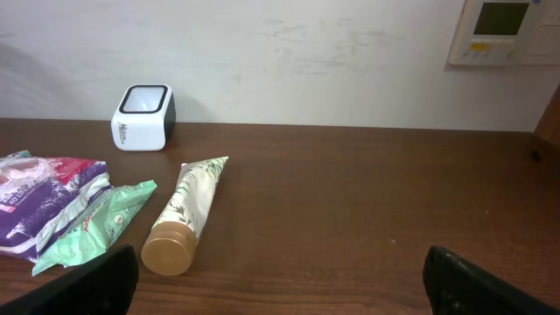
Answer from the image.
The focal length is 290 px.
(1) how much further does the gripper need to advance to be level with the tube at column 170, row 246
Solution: 13.6cm
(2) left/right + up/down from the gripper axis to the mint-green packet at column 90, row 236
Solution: 18.6cm to the left, 11.7cm down
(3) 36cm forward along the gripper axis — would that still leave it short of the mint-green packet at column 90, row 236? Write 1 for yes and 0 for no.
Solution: 0
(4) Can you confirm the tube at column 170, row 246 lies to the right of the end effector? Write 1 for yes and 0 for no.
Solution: 0
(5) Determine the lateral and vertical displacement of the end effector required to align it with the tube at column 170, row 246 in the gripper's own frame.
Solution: 10.3cm to the left, 11.8cm down
